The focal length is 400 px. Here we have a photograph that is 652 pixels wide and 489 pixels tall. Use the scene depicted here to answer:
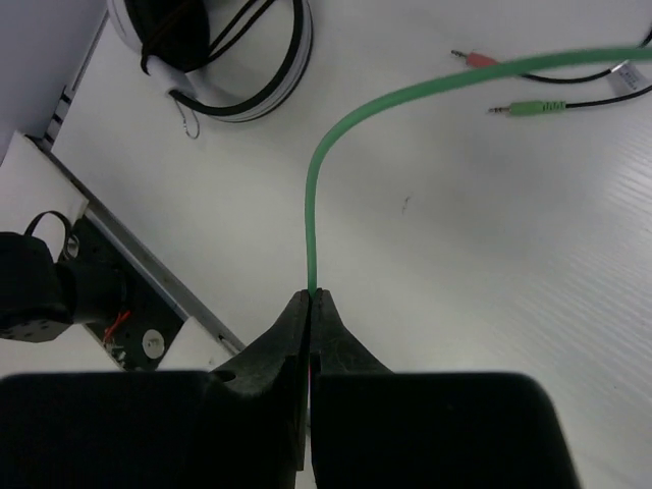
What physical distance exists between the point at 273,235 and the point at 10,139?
440 mm

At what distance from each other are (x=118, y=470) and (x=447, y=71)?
32.8cm

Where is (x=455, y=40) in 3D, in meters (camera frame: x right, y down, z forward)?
(0.096, -0.155, 0.299)

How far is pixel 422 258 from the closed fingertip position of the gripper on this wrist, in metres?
0.174

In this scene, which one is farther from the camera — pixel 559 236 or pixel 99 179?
pixel 99 179

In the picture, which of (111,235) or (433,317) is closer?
(433,317)

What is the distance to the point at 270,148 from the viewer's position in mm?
367

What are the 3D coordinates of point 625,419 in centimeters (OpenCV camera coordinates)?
(18.4, 10.7, 24.7)

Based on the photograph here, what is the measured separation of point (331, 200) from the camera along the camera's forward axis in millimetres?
339

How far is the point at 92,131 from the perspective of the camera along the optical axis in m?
0.474

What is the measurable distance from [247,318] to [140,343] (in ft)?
0.448

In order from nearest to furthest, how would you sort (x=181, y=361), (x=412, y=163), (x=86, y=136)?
(x=412, y=163)
(x=181, y=361)
(x=86, y=136)

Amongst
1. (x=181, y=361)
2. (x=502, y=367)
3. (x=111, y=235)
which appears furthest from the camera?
(x=111, y=235)

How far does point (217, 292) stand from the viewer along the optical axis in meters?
0.387

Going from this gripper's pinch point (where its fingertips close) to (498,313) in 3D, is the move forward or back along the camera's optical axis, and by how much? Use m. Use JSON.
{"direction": "forward", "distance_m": 0.132}

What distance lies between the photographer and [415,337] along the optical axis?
0.305 m

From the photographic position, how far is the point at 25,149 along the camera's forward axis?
0.518 meters

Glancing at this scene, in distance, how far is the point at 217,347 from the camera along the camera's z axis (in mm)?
382

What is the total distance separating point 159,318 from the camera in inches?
16.16

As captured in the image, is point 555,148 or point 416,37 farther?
point 416,37

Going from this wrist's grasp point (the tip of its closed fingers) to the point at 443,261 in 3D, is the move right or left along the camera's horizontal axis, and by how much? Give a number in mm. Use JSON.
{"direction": "right", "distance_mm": 91}

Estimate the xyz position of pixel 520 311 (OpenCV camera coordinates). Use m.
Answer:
(0.132, 0.044, 0.275)

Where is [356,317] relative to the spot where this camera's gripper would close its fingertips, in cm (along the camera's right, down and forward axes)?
(2.8, 3.7, 17.7)

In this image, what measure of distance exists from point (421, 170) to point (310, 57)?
14.6cm

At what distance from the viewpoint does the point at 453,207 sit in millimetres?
296

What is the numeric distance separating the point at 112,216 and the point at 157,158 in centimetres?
9.3

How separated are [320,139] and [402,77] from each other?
0.083 m
